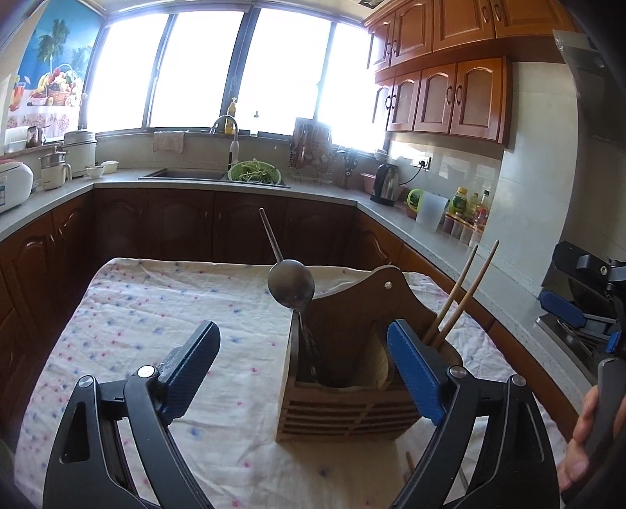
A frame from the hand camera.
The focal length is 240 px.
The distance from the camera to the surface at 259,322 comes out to 36.4 cm.
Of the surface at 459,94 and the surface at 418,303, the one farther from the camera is the surface at 459,94.
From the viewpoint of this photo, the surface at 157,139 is 129.9 cm away.
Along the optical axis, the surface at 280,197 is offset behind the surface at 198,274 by 70.8 cm.
